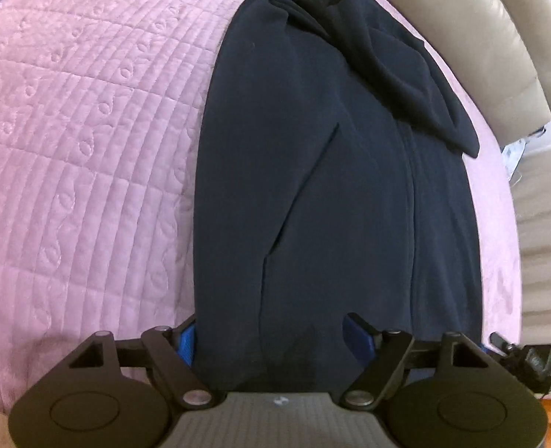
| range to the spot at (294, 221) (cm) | 19.7 |
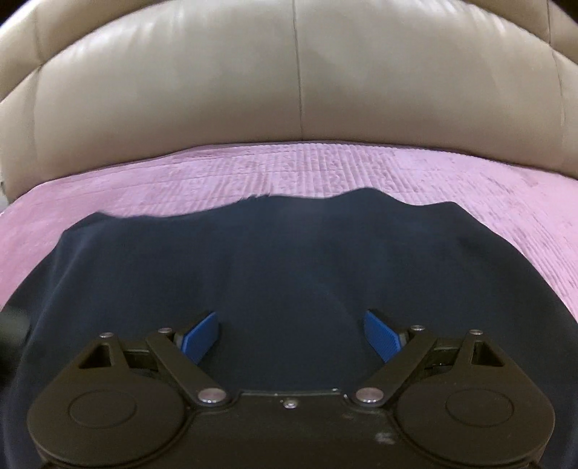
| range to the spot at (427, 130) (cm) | 41.3 |
